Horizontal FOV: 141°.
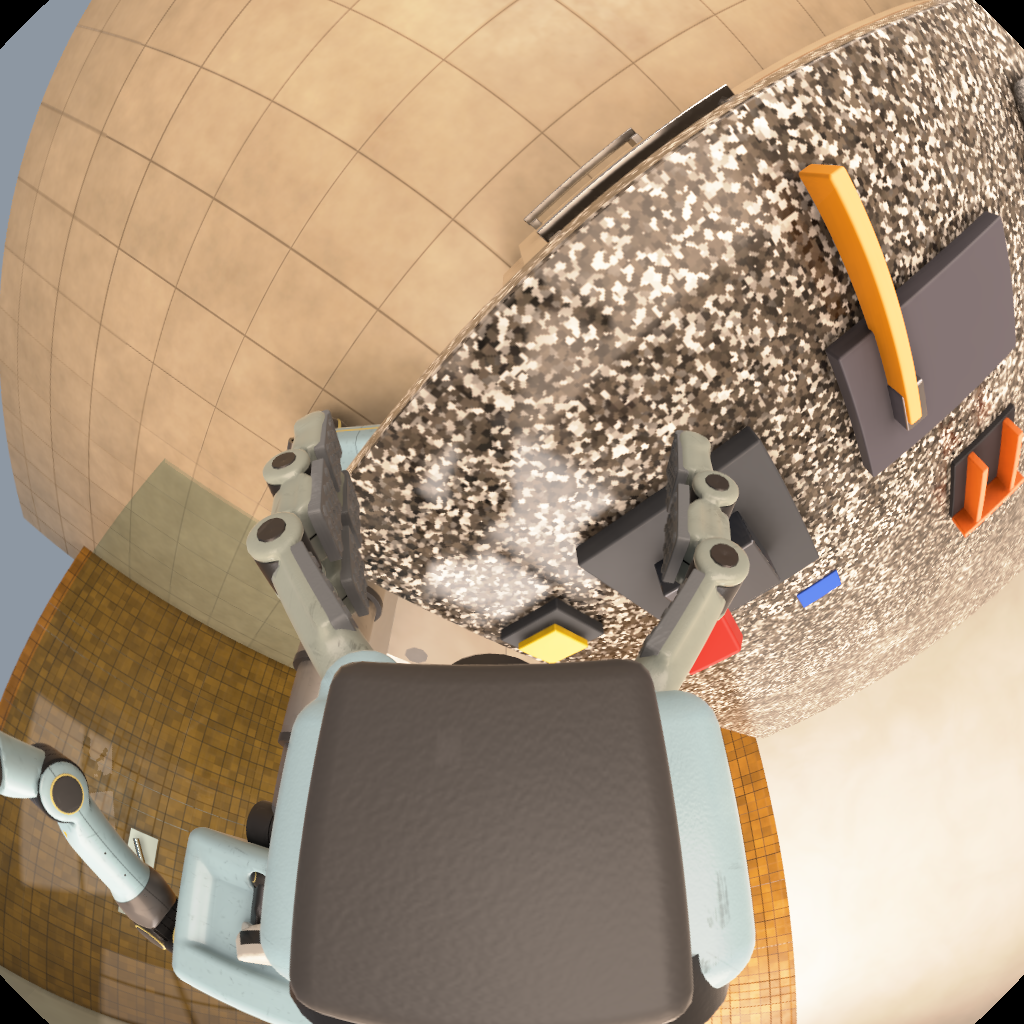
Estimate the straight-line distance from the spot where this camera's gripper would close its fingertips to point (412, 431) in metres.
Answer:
0.100

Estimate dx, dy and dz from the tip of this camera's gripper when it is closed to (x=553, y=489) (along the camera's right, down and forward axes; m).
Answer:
(0.027, 0.007, 0.110)

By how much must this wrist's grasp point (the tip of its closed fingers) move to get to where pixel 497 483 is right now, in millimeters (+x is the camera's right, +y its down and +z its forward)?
(-7, 3, 107)

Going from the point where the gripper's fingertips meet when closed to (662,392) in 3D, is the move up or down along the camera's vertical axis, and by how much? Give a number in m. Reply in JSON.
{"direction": "up", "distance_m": 0.044}

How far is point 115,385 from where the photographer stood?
0.980 m

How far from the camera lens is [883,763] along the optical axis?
1045mm

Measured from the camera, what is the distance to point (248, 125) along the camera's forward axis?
0.550 m

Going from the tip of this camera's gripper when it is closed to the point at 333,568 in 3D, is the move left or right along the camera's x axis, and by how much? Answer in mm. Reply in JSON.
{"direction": "left", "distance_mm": 49}

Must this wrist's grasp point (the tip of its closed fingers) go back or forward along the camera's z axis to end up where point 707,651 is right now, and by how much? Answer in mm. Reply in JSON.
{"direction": "forward", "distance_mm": 22}

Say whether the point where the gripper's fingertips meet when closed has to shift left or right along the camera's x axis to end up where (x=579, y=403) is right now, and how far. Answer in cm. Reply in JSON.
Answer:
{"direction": "right", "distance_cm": 3.8}

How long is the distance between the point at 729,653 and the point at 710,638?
12mm

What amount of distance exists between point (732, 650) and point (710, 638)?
1.2 centimetres

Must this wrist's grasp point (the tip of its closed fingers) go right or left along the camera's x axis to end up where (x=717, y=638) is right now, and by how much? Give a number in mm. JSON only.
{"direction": "right", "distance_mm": 93}

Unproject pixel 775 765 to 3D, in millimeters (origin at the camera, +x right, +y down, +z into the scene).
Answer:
(1264, 1216, 1454)

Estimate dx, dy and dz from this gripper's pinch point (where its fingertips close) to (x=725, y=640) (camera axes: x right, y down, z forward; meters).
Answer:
(0.096, 0.077, 0.017)

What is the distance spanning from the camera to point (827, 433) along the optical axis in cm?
22.2

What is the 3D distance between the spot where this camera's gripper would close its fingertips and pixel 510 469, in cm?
10.0

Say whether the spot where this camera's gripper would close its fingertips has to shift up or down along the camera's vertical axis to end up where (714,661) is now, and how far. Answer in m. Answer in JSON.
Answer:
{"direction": "down", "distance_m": 0.088}

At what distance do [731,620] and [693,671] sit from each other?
29mm

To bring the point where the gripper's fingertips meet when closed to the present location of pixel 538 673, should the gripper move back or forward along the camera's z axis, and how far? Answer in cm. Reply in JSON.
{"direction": "back", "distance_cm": 10.9}
